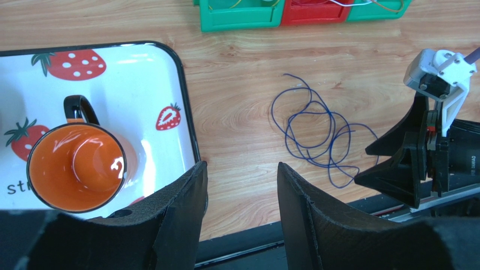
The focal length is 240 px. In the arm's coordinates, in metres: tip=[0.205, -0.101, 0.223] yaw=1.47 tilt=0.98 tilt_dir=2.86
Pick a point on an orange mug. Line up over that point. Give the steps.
Orange mug: pixel (82, 158)
Going straight down, the gripper lands at: (205, 161)
Gap right in the picture ≈ -0.156 m
Gap up in the picture ≈ 0.003 m
Picture right, in the arm's axes = (cos(yaw), sin(yaw)) = (cos(1.47), sin(1.47)) = (0.101, 0.995)
Picture up, in the arm's axes = (-sin(yaw), cos(yaw)) = (-0.995, 0.101)
Move = gap right * picture right + gap up * picture up = -0.156 * (0.101, 0.995) + 0.003 * (-0.995, 0.101) = (-0.019, -0.155) m
Goal = tip + move = (0.205, -0.101) + (-0.019, -0.155) = (0.186, -0.256) m
Distance to move = sqrt((-0.019)^2 + (-0.155)^2) = 0.156 m
Lined up before moving (within 0.02 m)? 0.156 >= 0.02, so no
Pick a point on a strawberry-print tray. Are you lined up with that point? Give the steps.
Strawberry-print tray: pixel (127, 76)
Going straight down, the gripper lands at: (205, 161)
Gap right in the picture ≈ -0.109 m
Gap up in the picture ≈ 0.116 m
Picture right, in the arm's axes = (cos(yaw), sin(yaw)) = (cos(1.47), sin(1.47)) = (0.101, 0.995)
Picture up, in the arm's axes = (-sin(yaw), cos(yaw)) = (-0.995, 0.101)
Move = gap right * picture right + gap up * picture up = -0.109 * (0.101, 0.995) + 0.116 * (-0.995, 0.101) = (-0.126, -0.097) m
Goal = tip + move = (0.205, -0.101) + (-0.126, -0.097) = (0.079, -0.198) m
Distance to move = sqrt((-0.126)^2 + (-0.097)^2) = 0.159 m
Lined up (within 0.02 m)? 0.159 >= 0.02, so no
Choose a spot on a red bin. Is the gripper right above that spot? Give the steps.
Red bin: pixel (304, 11)
Going straight down, the gripper lands at: (205, 161)
Gap right in the picture ≈ 0.137 m
Gap up in the picture ≈ 0.225 m
Picture right, in the arm's axes = (cos(yaw), sin(yaw)) = (cos(1.47), sin(1.47)) = (0.101, 0.995)
Picture up, in the arm's axes = (-sin(yaw), cos(yaw)) = (-0.995, 0.101)
Move = gap right * picture right + gap up * picture up = 0.137 * (0.101, 0.995) + 0.225 * (-0.995, 0.101) = (-0.210, 0.159) m
Goal = tip + move = (0.205, -0.101) + (-0.210, 0.159) = (-0.005, 0.058) m
Distance to move = sqrt((-0.210)^2 + 0.159^2) = 0.263 m
Lined up (within 0.02 m)? 0.263 >= 0.02, so no
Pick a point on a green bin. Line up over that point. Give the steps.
Green bin: pixel (254, 14)
Going straight down, the gripper lands at: (205, 161)
Gap right in the picture ≈ 0.059 m
Gap up in the picture ≈ 0.209 m
Picture right, in the arm's axes = (cos(yaw), sin(yaw)) = (cos(1.47), sin(1.47)) = (0.101, 0.995)
Picture up, in the arm's axes = (-sin(yaw), cos(yaw)) = (-0.995, 0.101)
Move = gap right * picture right + gap up * picture up = 0.059 * (0.101, 0.995) + 0.209 * (-0.995, 0.101) = (-0.202, 0.080) m
Goal = tip + move = (0.205, -0.101) + (-0.202, 0.080) = (0.003, -0.021) m
Distance to move = sqrt((-0.202)^2 + 0.080^2) = 0.217 m
Lined up before moving (within 0.02 m)? 0.217 >= 0.02, so no
